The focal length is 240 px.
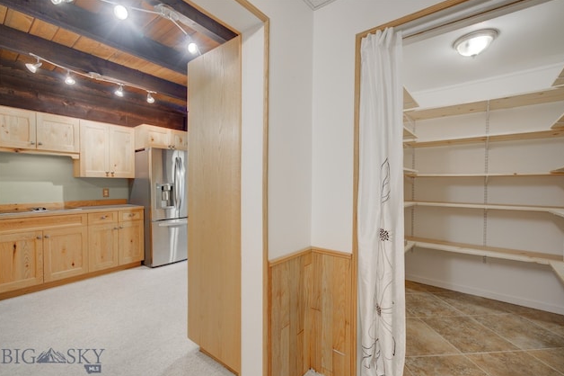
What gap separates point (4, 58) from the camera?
303 cm

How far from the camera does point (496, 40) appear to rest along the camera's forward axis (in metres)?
2.22

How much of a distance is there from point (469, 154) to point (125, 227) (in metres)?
4.99

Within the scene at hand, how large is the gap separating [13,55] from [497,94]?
5934 mm

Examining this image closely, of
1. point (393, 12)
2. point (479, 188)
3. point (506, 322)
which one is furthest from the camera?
point (479, 188)

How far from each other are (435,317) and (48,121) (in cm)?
524

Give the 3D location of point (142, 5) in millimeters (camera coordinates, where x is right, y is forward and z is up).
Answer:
(-1233, 2125, 1606)

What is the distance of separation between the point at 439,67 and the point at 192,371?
3.77 meters

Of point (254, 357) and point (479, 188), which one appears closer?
point (254, 357)

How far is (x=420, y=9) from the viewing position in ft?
4.37

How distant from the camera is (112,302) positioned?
2.71 m

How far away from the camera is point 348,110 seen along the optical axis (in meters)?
1.58

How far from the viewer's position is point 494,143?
2913 millimetres

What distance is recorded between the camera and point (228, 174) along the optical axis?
1630mm

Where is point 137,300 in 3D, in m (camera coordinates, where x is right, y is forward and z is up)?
(-1.66, 2.76, -1.30)

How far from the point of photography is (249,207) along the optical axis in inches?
58.6

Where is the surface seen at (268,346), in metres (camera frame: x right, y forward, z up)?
(-0.08, 1.40, -0.93)

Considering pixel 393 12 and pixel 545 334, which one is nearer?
pixel 393 12

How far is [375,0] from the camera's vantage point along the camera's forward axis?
4.86ft

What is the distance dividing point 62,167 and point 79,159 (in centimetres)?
30

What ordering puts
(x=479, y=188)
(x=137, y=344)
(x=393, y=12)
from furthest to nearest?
1. (x=479, y=188)
2. (x=137, y=344)
3. (x=393, y=12)

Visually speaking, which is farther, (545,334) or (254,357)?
(545,334)

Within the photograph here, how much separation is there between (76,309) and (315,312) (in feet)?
8.59
